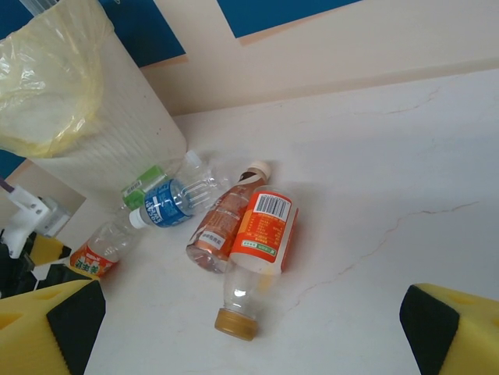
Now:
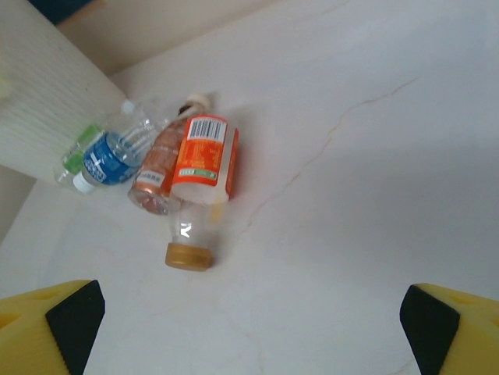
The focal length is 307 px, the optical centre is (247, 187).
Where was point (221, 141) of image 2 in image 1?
[284, 220]
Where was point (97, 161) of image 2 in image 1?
[157, 204]
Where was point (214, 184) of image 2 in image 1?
[273, 261]
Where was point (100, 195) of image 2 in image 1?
[149, 233]
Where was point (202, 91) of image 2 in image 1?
[264, 158]
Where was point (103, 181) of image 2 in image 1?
[157, 223]
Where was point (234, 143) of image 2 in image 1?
[294, 222]
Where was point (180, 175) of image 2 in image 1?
[243, 245]
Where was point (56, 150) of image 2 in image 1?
[118, 182]
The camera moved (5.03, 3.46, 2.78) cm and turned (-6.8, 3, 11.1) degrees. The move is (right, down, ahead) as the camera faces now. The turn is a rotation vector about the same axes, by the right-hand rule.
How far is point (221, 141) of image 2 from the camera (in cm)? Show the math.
Same point in image 1: (284, 220)
Lens distortion: small
Without the rotation = (284, 220) rotated by (6.8, -3, -11.1) degrees = (270, 177)
Shift in x = 270 - 221 = 49 px
Pixels from centre = 270 - 247 = 23 px
Depth = (focal length * move right - pixels from centre * move ahead) / shift = (307 * 5.03 - 23 * 2.78) / 49 = (1544.21 - 63.94) / 49 = 1480.27 / 49 = 30.2 cm
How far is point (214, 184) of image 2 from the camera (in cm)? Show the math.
Same point in image 1: (273, 261)
Lens distortion: small
Without the rotation = (273, 261) rotated by (6.8, -3, -11.1) degrees = (267, 219)
Shift in x = 267 - 214 = 53 px
Pixels from centre = 267 - 247 = 20 px
Depth = (focal length * move right - pixels from centre * move ahead) / shift = (307 * 5.03 - 20 * 2.78) / 53 = (1544.21 - 55.6) / 53 = 1488.61 / 53 = 28.1 cm
